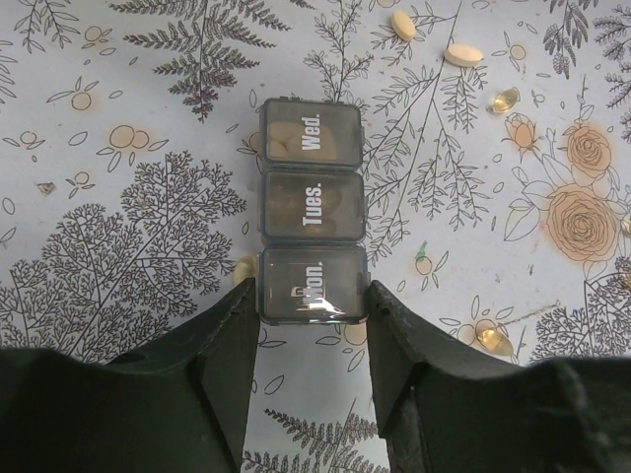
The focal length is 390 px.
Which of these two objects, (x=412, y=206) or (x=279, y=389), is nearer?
(x=279, y=389)

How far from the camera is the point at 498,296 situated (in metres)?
0.179

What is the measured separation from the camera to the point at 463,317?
0.174m

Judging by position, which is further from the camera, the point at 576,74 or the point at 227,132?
the point at 576,74

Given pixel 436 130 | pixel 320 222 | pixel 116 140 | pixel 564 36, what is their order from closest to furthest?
pixel 320 222 < pixel 116 140 < pixel 436 130 < pixel 564 36

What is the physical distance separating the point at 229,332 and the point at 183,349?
0.052 ft

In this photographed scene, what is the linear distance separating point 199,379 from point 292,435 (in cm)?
10.0

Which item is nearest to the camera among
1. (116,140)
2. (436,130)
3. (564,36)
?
(116,140)

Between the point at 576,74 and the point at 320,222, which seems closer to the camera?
the point at 320,222

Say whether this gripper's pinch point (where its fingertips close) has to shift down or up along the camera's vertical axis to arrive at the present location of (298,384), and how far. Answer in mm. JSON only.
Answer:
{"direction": "down", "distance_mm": 41}

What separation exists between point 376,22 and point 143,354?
0.635ft

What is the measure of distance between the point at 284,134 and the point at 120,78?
8.8cm

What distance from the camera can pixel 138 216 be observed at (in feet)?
0.532

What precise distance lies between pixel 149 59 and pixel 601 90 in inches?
9.36

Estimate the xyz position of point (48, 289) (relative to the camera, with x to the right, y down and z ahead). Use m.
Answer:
(-0.107, 0.020, 0.152)

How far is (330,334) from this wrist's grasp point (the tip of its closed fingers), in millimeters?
27

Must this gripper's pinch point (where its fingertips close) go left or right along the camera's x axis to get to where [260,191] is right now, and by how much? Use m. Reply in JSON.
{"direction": "left", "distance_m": 0.019}

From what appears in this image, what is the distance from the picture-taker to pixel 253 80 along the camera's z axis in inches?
7.14

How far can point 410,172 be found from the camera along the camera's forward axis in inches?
7.25

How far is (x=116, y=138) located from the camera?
167 millimetres

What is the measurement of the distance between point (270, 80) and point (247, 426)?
154 mm

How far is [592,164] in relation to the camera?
201 mm

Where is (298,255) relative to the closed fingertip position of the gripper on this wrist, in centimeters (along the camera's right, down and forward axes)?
(-0.5, -1.4, -1.3)

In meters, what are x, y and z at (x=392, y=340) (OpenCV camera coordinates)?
(0.019, 0.025, 0.095)

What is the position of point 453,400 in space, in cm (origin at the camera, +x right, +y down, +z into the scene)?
(1.9, 2.3, 5.5)

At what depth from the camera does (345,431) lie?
15.8 centimetres

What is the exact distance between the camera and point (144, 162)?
0.547ft
